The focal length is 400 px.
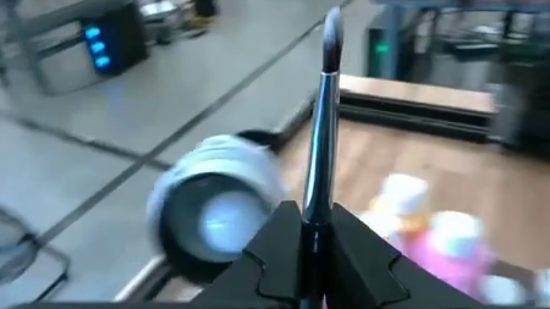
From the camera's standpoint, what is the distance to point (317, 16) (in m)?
4.215

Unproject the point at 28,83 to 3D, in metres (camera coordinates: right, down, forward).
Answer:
(-2.161, -0.622, 3.446)

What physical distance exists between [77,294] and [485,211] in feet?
5.052

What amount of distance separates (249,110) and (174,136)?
534 mm

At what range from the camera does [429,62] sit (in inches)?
101.31

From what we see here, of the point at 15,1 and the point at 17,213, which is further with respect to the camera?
the point at 15,1

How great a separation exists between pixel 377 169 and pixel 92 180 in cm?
195.8

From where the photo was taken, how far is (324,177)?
89 millimetres

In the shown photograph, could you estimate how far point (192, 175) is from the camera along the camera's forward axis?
33.9cm

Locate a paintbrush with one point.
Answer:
(318, 120)

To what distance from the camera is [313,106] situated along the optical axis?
2.498ft

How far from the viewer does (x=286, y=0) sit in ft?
15.866

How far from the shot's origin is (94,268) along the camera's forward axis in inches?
64.66

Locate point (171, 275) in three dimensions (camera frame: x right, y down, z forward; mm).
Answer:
(-125, 146, 475)

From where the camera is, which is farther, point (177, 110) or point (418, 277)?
point (177, 110)

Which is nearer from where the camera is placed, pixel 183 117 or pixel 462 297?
pixel 462 297

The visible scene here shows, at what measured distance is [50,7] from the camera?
10.566ft

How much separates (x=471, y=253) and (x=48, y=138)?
285.2 cm
